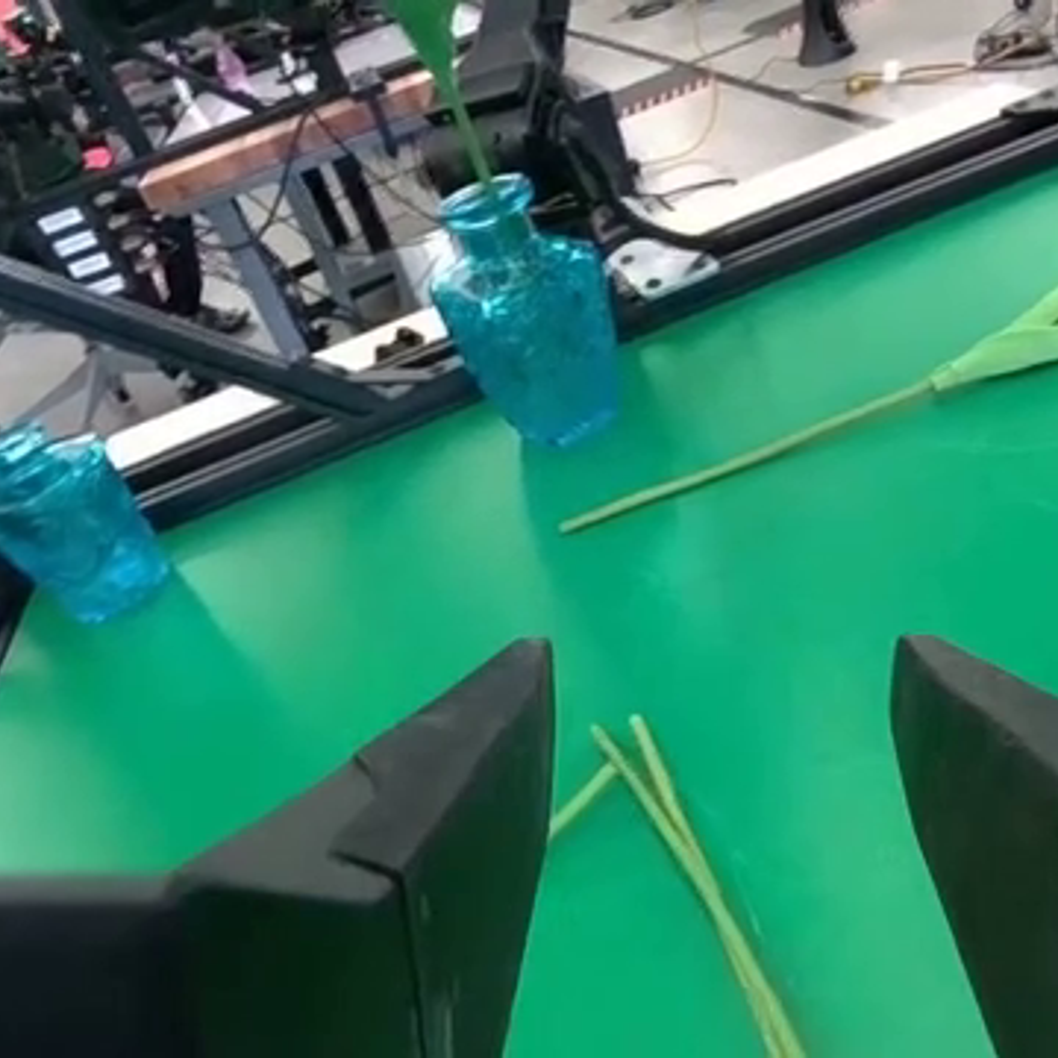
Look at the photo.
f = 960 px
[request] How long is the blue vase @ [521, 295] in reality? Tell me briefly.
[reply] Roughly 13.3 cm at its longest.
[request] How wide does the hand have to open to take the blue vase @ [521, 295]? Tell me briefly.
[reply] 7.8 cm, roughly.
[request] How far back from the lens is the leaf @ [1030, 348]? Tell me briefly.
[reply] Somewhere near 42.1 cm.
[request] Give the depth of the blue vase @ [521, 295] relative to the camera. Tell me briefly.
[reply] The camera is 44.8 cm from the blue vase @ [521, 295].
